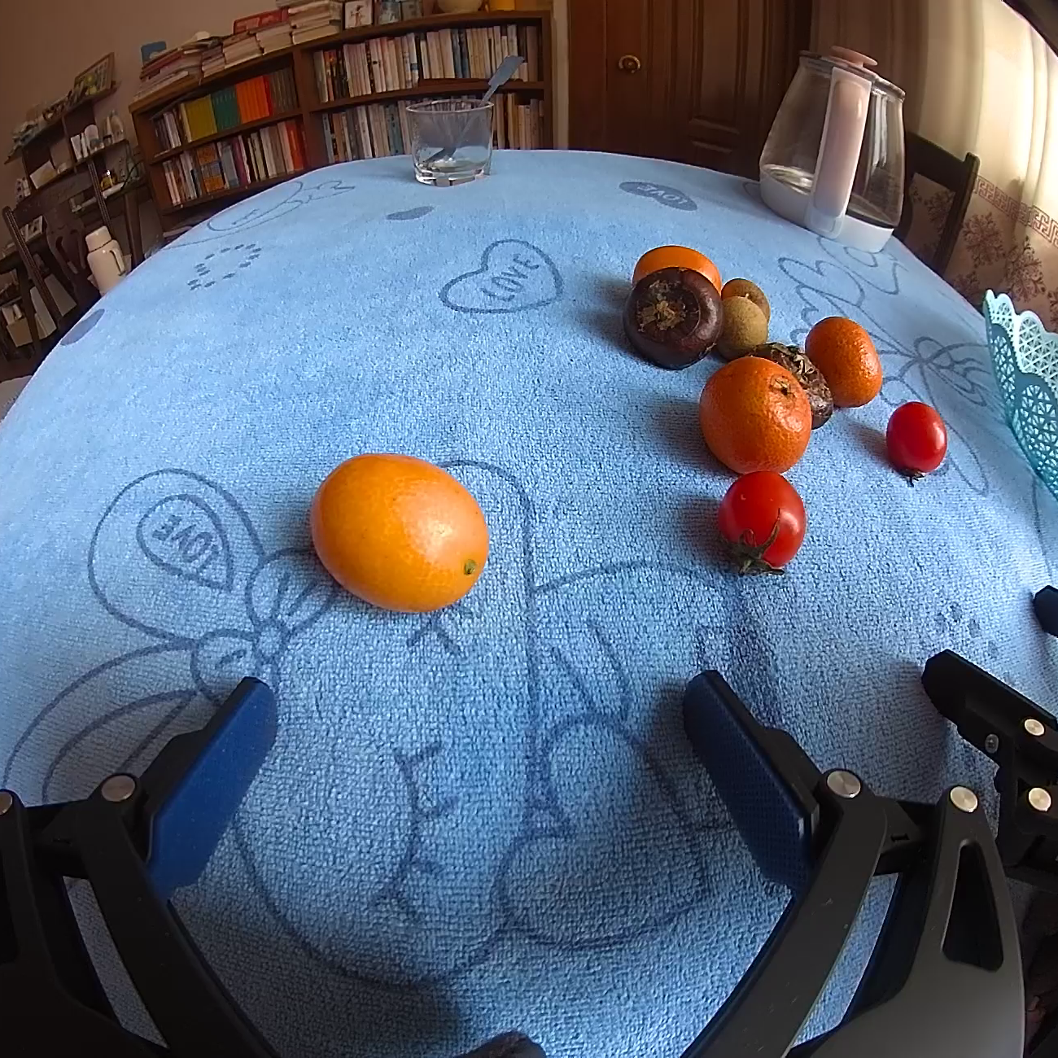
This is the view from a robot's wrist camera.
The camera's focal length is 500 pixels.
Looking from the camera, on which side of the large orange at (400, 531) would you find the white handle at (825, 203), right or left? Right
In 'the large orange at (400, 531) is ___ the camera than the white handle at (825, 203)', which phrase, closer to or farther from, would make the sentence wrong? Farther from
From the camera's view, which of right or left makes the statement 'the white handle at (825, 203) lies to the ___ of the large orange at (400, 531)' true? Right
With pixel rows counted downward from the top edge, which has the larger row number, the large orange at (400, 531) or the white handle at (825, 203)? The large orange
